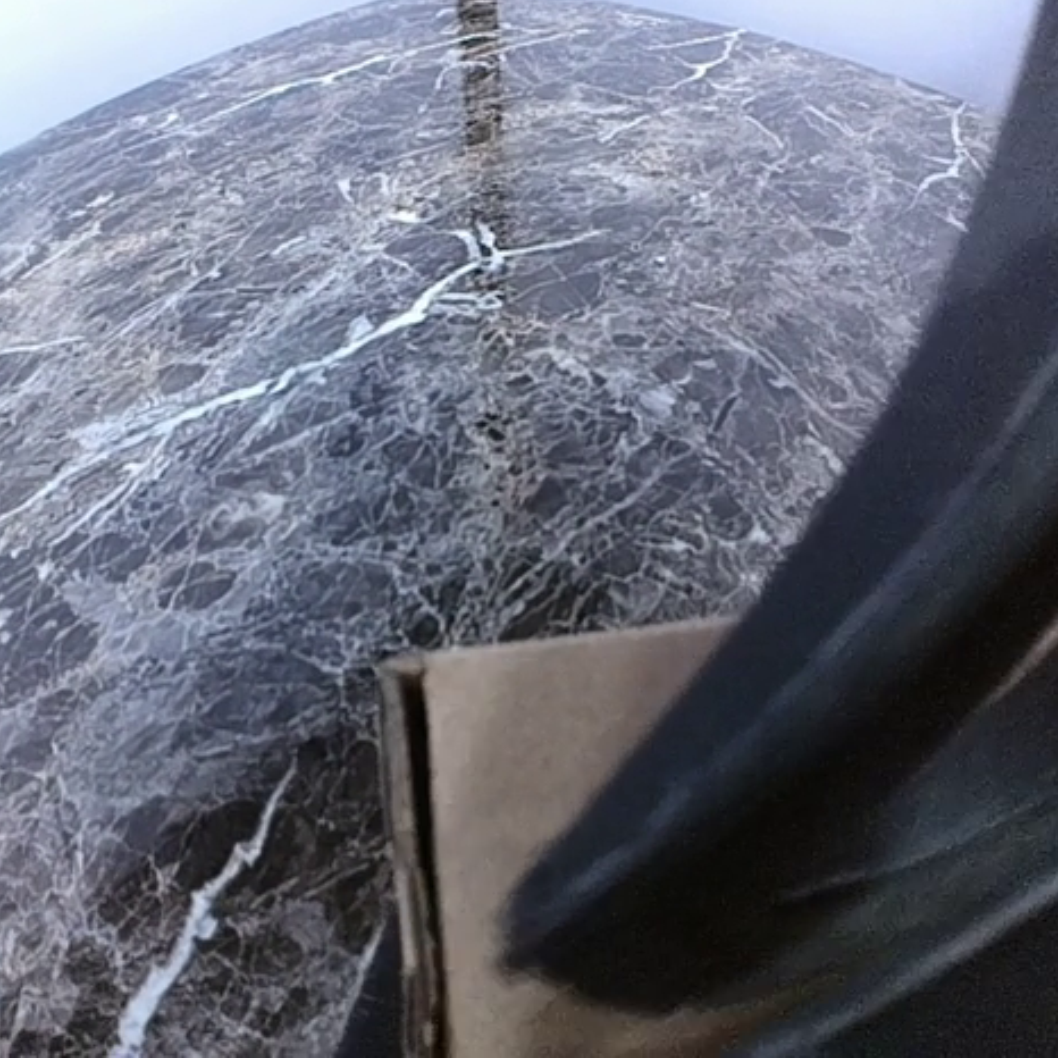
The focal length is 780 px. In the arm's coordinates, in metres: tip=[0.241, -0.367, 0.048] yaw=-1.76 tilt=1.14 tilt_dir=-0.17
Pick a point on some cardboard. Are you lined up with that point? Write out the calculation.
Cardboard: pixel (502, 734)
Where the gripper would land if it went straight down: (465, 930)
Error right in the image ≈ 0.005 m
Error up in the image ≈ 0.005 m
Image right, in the arm's axes = (cos(yaw), sin(yaw)) = (cos(-1.76), sin(-1.76)) = (-0.188, -0.982)
Image up, in the arm's axes = (-sin(yaw), cos(yaw)) = (0.982, -0.188)
Move = error right · image right + error up · image up = 0.005 · (-0.188, -0.982) + 0.005 · (0.982, -0.188) = (0.004, -0.006) m
Target = tip + move = (0.241, -0.367) + (0.004, -0.006) = (0.245, -0.373) m
Length of the move = √(0.004² + (-0.006)²) = 0.007 m
Lined up (within 0.02 m)? 0.007 < 0.02, so yes
